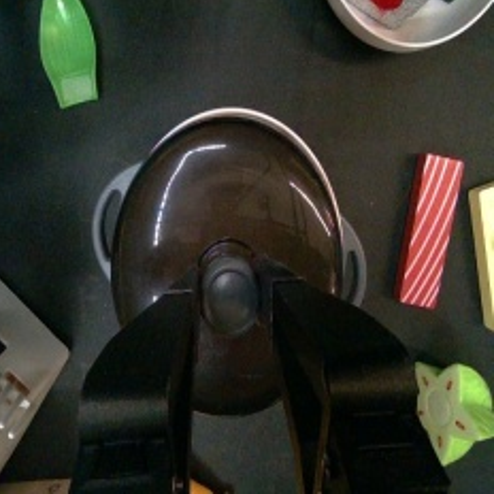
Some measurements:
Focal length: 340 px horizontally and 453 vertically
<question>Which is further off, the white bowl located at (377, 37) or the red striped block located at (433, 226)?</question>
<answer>the red striped block</answer>
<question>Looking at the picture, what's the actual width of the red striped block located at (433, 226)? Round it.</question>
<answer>~0.03 metres</answer>
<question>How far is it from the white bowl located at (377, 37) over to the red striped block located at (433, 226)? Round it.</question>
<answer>~0.10 metres</answer>
